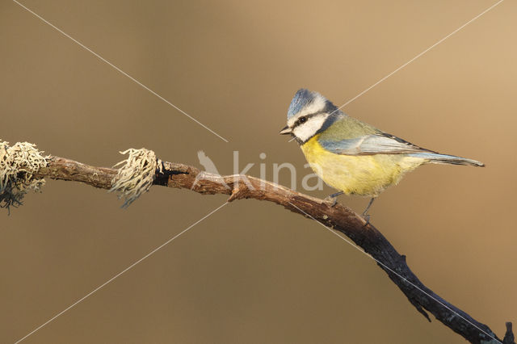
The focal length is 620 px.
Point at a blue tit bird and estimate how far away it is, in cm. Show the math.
Location: (353, 148)
Edges: (288, 123), (484, 165)
Apparent size = √((484 − 288)² + (165 − 123)²) = 200 px
True size ≈ 11.8 cm
Depth = focal length × true size / apparent size = 620 × 11.8 / 200 = 36.6 cm
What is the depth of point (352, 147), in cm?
37.2
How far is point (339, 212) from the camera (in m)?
0.313
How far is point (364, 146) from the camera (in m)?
0.371
